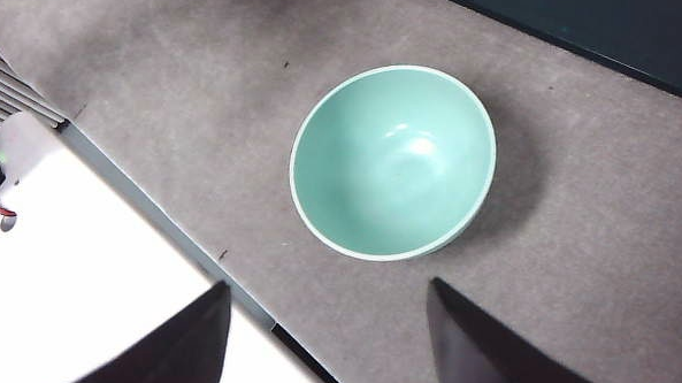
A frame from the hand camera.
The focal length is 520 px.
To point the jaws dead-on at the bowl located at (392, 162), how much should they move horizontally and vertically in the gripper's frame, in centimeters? right 4.4, down 4.8
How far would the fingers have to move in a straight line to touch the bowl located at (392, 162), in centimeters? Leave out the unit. 23.3
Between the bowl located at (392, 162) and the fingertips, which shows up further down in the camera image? the fingertips
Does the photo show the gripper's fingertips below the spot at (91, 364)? no
